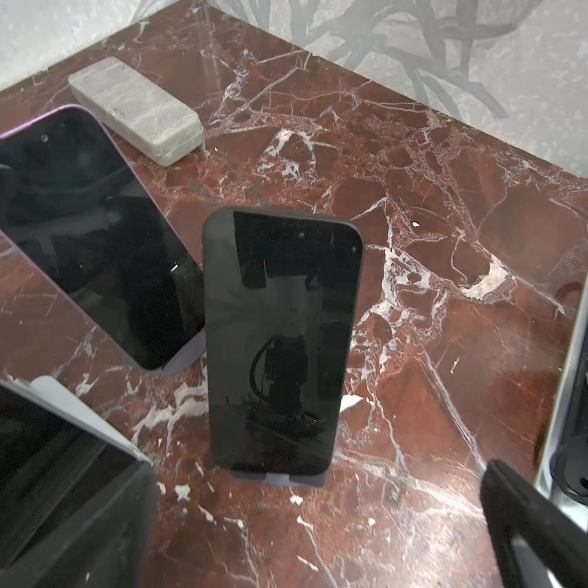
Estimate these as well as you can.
Hand frame: the dark phone located at 283,262's up/down offset from the tool axis? I need it in centimeters. Just the number. Use signs: + is up.
Answer:
3.2
Straight-line distance, gripper fingertips to the purple-edged phone located at 51,182? I need it in centimeters. Just the number.
Answer:
19.0
What's the approach distance from the fingertips to the dark phone located at 283,262? I need it in centimeters. Just the number.
Answer:
7.7
Please say whether the dark phone located at 283,262 lies to the right of the robot's hand.
Answer:
no
